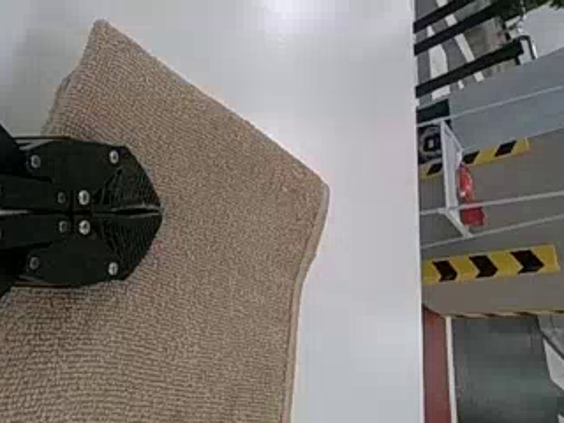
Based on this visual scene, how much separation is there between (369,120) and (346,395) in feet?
0.876

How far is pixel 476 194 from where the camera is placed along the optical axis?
2070 millimetres

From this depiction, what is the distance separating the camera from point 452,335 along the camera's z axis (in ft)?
8.289

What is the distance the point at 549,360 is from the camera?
4.494 meters

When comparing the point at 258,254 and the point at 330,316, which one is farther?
the point at 330,316

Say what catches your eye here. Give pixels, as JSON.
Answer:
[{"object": "brown cloth", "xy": [226, 230]}]

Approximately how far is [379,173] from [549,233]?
5.725 ft

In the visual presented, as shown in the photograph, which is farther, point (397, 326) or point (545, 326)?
point (545, 326)

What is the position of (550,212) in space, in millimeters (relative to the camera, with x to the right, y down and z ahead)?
(1252, 4, 1780)

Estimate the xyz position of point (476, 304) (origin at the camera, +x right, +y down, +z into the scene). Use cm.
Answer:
(113.7, 54.1, 223.6)

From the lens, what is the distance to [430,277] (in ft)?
6.746

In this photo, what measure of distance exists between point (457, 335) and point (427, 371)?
550 millimetres

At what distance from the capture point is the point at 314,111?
13.17 inches

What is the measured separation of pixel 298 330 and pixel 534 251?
1.889 m

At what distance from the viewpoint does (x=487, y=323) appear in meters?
3.134

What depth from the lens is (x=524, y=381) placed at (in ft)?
11.598

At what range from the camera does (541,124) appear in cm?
198.6
